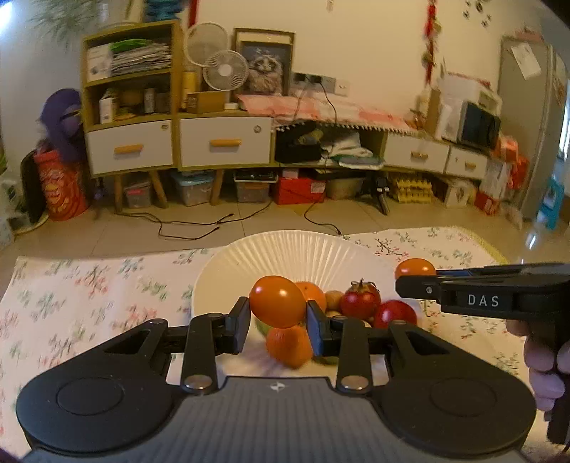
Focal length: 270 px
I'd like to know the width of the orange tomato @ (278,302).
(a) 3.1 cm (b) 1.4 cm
a
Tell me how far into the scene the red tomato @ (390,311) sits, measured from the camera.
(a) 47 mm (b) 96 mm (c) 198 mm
c
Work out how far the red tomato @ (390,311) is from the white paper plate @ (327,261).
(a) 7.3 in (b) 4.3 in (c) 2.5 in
b
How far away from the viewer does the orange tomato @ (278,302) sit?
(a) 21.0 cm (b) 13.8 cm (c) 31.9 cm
b
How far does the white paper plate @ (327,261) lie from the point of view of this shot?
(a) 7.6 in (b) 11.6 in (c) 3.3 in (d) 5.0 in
b
